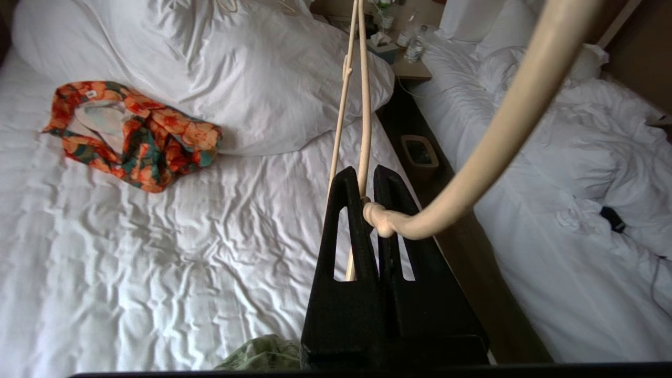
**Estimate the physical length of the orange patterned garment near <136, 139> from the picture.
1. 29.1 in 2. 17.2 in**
2

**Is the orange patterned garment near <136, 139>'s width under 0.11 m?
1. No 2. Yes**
1

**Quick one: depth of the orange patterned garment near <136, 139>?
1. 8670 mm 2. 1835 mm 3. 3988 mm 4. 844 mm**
4

